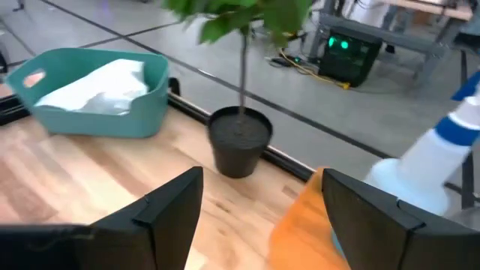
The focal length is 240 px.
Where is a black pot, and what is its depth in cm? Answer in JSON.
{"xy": [237, 151], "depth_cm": 40.2}
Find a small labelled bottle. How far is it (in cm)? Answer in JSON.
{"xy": [410, 176], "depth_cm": 27.4}
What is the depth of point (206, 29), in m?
0.285
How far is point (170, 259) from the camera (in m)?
0.072
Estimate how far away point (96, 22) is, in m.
3.405
